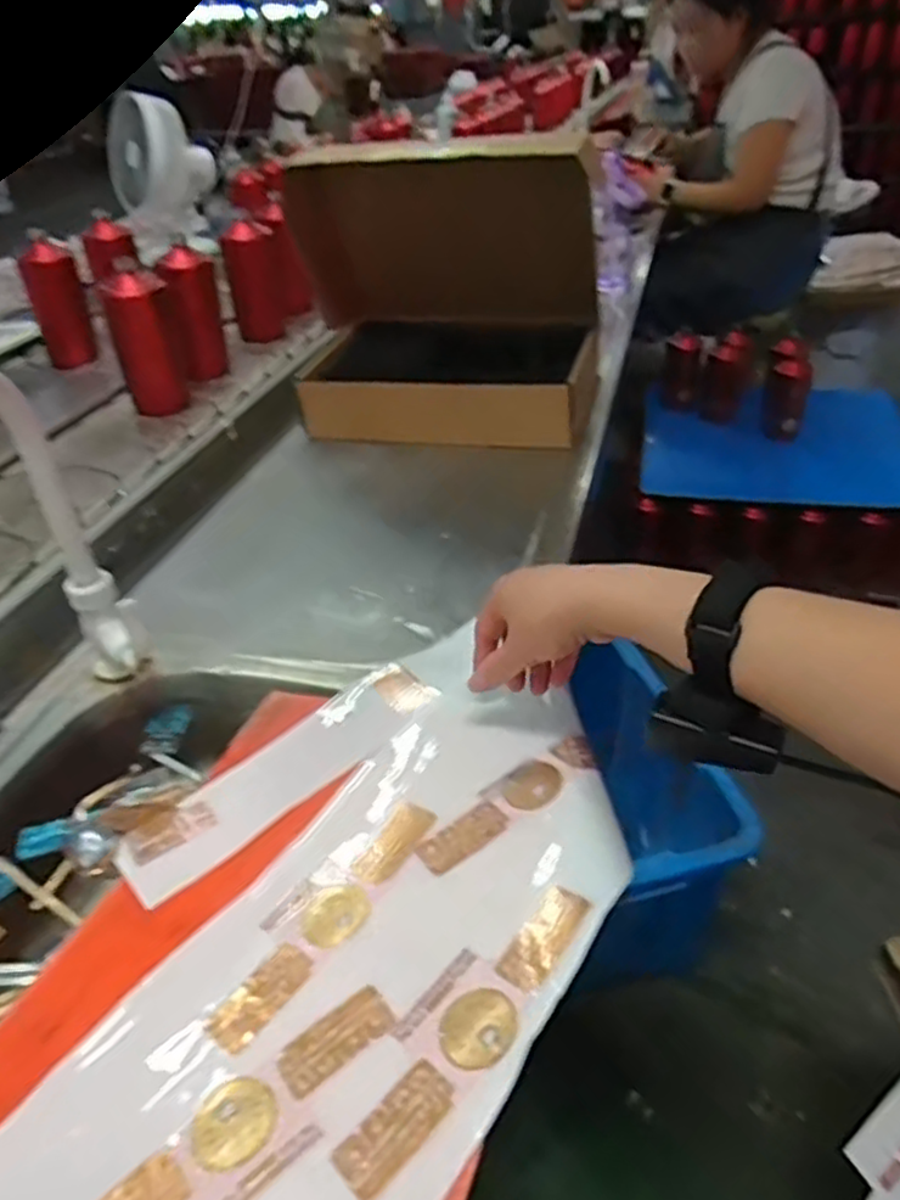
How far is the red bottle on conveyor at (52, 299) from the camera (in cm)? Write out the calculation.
Edge pixels: (35, 230), (80, 367)
Real size ≈ 22.2 cm
Apparent size = √((80 - 35)² + (367 - 230)²) = 144 px
Focal length ≈ 800 px
Distance from the camera = focal length · real size / apparent size = 800 · 22.2 / 144 = 123.3 cm
